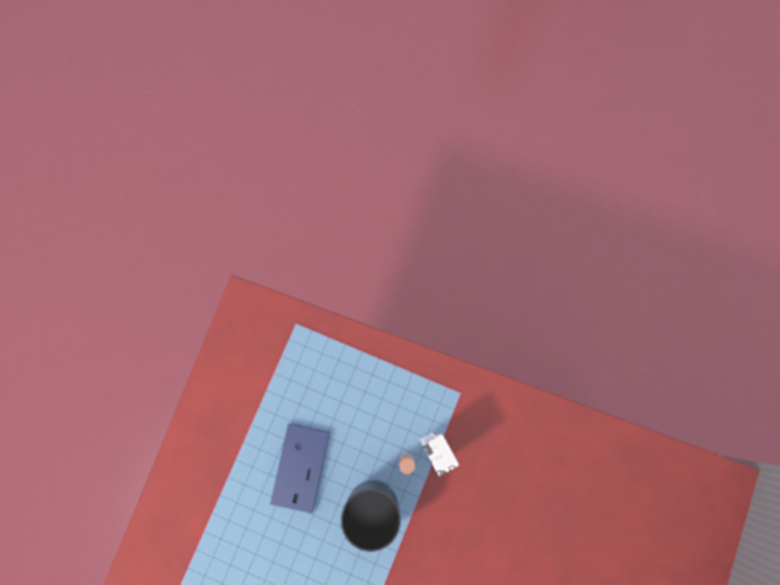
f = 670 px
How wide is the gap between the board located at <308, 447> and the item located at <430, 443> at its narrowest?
129 millimetres.
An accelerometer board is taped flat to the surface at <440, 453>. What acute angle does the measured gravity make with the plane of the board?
90 deg.
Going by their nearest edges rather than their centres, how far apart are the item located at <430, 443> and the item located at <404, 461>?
22 millimetres.
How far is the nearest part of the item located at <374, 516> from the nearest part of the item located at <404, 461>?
31 millimetres.
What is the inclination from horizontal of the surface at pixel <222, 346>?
0 deg.
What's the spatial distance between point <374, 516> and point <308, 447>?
134 millimetres.
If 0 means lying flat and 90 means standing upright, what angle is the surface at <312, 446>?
0 deg.
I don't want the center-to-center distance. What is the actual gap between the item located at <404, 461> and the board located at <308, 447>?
105 millimetres.
